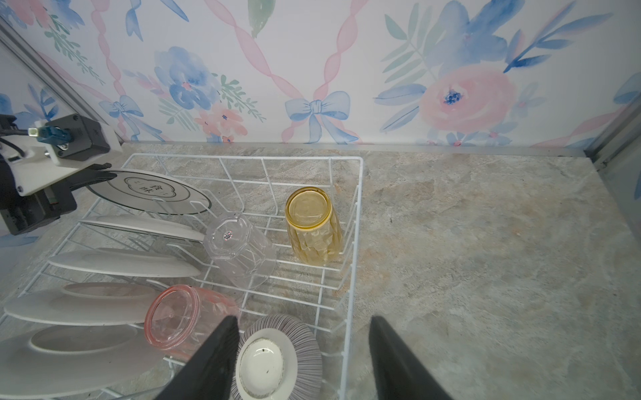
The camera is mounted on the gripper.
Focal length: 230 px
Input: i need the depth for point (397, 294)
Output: Somewhere near 32.9 cm.
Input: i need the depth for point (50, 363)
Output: Somewhere near 20.2 cm.
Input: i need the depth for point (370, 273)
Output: Somewhere near 35.0 cm.
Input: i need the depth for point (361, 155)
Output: Somewhere near 48.9 cm.
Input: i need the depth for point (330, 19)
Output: Somewhere near 36.3 cm.
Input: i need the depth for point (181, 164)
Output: Somewhere near 56.1 cm.
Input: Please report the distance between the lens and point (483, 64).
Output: Looks like 37.7 cm.
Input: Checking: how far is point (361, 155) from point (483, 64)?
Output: approx 23.3 cm
